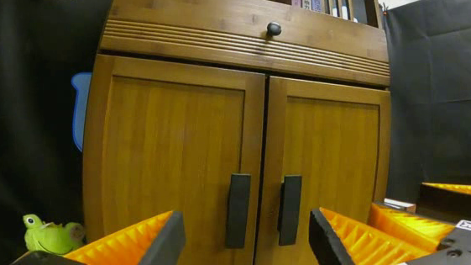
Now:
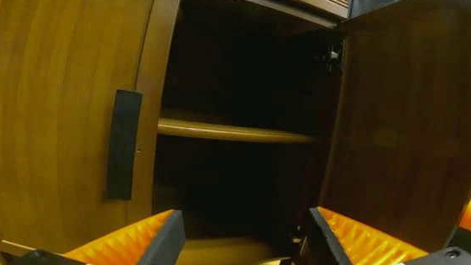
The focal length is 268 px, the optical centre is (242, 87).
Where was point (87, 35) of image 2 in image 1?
[197, 132]
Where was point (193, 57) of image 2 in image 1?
hidden
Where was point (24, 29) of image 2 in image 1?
[139, 129]
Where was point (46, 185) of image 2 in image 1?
hidden
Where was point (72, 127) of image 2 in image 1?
[192, 202]
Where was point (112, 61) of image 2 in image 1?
[220, 150]
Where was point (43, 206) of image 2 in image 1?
hidden
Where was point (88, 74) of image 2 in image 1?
[202, 162]
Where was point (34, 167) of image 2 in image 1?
hidden
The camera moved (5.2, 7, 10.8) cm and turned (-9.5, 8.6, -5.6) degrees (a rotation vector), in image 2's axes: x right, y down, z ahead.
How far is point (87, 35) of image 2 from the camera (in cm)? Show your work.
In image 1: (197, 132)
Lens distortion: too large to triangulate
Estimated depth: about 27.1 cm
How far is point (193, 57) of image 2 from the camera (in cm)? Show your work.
In image 1: hidden, so can't triangulate
Estimated depth: about 62.6 cm
